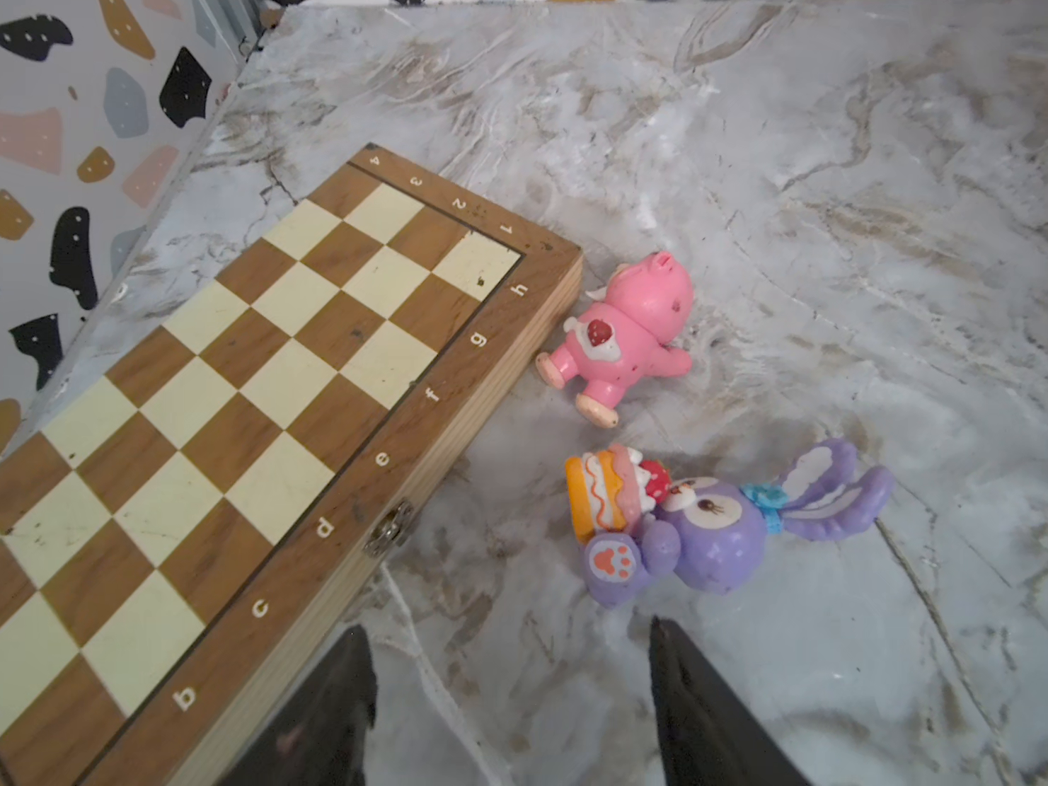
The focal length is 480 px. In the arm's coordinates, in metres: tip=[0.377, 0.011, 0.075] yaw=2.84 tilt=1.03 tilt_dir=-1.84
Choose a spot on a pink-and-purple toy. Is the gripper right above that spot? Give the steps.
Pink-and-purple toy: pixel (615, 351)
Going straight down, the gripper lands at: (528, 666)
Offset right in the image ≈ 0.034 m
Offset up in the image ≈ 0.089 m
Image right, in the arm's axes = (cos(yaw), sin(yaw)) = (cos(2.84), sin(2.84)) = (-0.955, 0.297)
Image up, in the arm's axes = (-sin(yaw), cos(yaw)) = (-0.297, -0.955)
Move = offset right × image right + offset up × image up = 0.034 × (-0.955, 0.297) + 0.089 × (-0.297, -0.955) = (-0.059, -0.075) m
New position = tip + move = (0.377, 0.011) + (-0.059, -0.075) = (0.318, -0.064) m
Distance to move = √((-0.059)² + (-0.075)²) = 0.095 m
Lined up (within 0.02 m)? 0.095 ≥ 0.02, so no
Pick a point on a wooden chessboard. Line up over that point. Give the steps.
Wooden chessboard: pixel (82, 637)
Going straight down, the gripper lands at: (528, 666)
Offset right in the image ≈ -0.125 m
Offset up in the image ≈ 0.006 m
Image right, in the arm's axes = (cos(yaw), sin(yaw)) = (cos(2.84), sin(2.84)) = (-0.955, 0.297)
Image up, in the arm's axes = (-sin(yaw), cos(yaw)) = (-0.297, -0.955)
Move = offset right × image right + offset up × image up = -0.125 × (-0.955, 0.297) + 0.006 × (-0.297, -0.955) = (0.118, -0.043) m
New position = tip + move = (0.377, 0.011) + (0.118, -0.043) = (0.495, -0.032) m
Distance to move = √(0.118² + (-0.043)²) = 0.126 m
Lined up already (within 0.02 m)? 0.126 ≥ 0.02, so no
